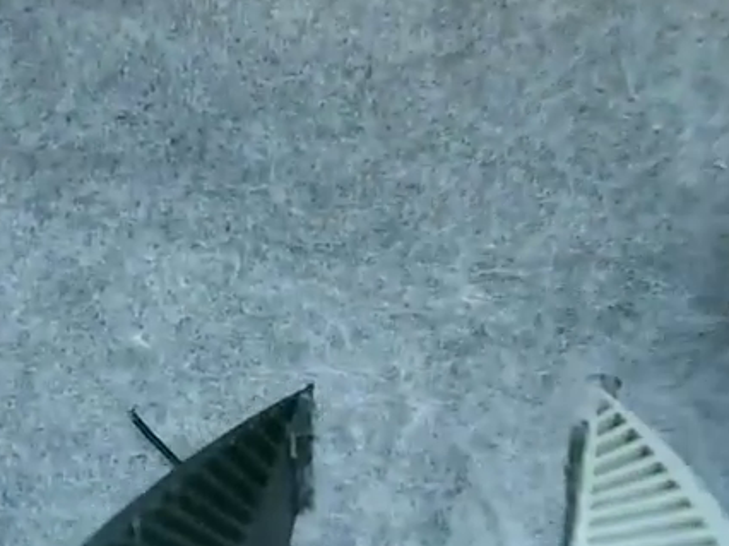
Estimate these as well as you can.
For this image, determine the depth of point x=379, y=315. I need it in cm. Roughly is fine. 20
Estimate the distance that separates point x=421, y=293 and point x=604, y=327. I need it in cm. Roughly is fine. 5
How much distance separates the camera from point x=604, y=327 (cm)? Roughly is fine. 19
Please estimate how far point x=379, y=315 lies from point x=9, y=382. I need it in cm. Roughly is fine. 11
